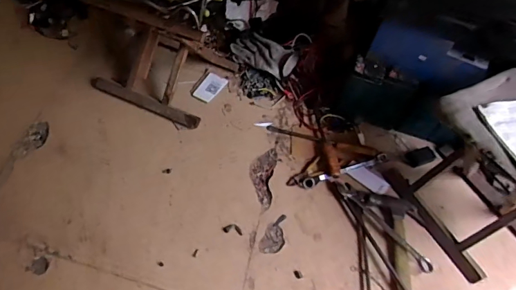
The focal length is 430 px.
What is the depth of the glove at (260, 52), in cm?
120.1
